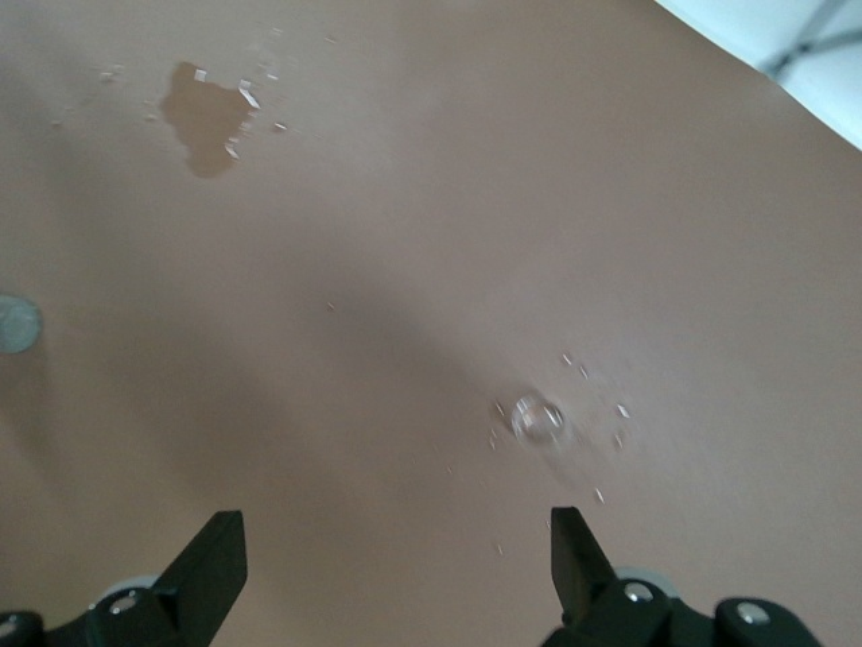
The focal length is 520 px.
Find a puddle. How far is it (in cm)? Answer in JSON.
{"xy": [208, 117], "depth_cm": 65.4}
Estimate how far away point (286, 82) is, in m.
0.634
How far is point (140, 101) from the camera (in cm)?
68.1
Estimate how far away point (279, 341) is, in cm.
59.9
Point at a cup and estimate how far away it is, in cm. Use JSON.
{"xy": [536, 419], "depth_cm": 52.7}
